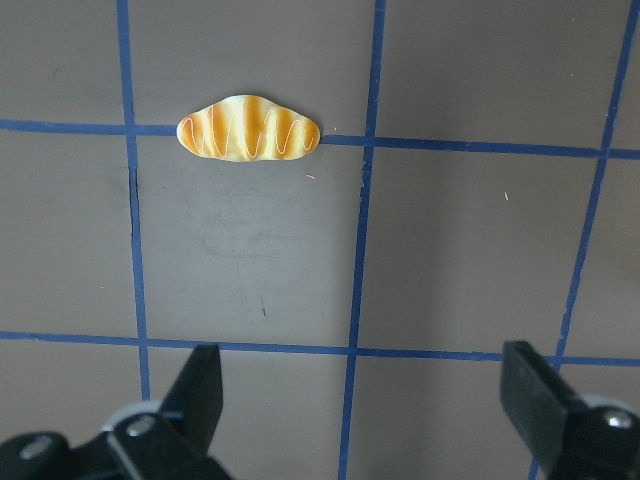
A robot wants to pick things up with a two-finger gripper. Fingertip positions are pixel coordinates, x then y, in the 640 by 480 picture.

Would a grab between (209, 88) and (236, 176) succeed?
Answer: Yes

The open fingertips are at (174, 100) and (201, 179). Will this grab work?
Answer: No

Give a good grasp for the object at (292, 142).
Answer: [[246, 83], [253, 169]]

